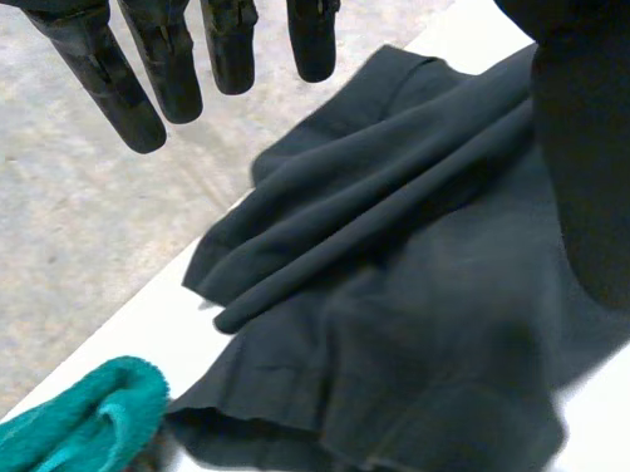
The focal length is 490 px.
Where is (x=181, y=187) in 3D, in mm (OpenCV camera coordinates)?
(-176, -63, 659)

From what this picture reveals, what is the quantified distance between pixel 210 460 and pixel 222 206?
454mm

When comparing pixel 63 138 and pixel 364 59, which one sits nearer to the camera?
pixel 63 138

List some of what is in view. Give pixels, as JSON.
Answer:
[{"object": "dark cloth", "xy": [402, 324]}]

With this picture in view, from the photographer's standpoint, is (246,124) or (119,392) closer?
(119,392)

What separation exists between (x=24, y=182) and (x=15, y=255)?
0.275ft

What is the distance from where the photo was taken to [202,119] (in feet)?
2.177

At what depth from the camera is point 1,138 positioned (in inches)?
21.72

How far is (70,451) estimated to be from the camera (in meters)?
0.259

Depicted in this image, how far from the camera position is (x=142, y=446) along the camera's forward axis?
0.870 feet

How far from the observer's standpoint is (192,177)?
0.665 meters

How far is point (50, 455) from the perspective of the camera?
25.6cm

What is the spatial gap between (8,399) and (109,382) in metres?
0.386

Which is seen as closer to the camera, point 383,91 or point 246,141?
point 383,91

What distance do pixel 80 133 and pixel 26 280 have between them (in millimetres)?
183

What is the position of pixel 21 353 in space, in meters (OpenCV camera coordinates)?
(-0.347, 0.139, 0.580)

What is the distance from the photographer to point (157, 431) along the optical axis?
31.1 centimetres

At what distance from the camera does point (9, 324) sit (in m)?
0.571
